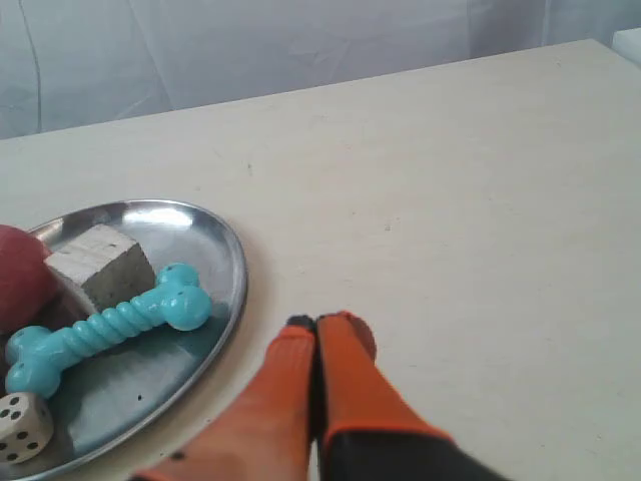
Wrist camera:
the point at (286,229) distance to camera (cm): 42.4
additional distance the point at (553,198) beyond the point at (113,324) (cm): 6.4
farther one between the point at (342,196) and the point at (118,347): point at (342,196)
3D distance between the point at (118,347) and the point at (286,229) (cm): 15.8
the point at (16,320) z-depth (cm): 36.8
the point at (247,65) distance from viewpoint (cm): 73.3
